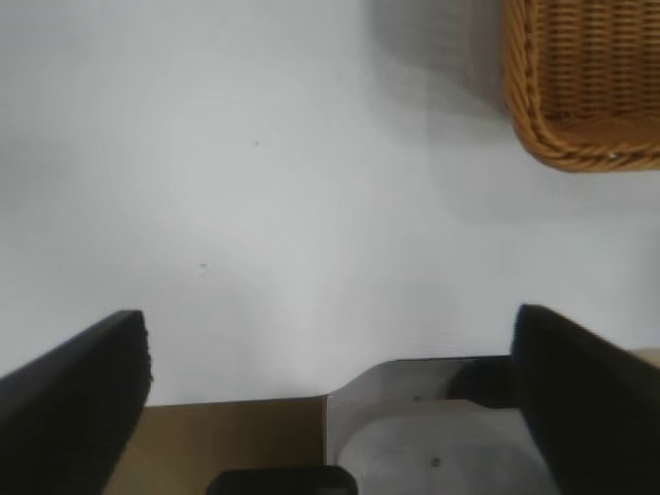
Prompt: From the camera, how far is the spot at (85, 306)? Measure in cm.
Response: Around 34.7 cm.

Prompt: Does the spot at (341, 78) sit beyond the 20 cm mark from the camera? Yes or no?
Response: Yes.

Prompt: How far from the camera would you say the spot at (357, 171) is? Measure in cm.
Response: Around 35.7 cm.

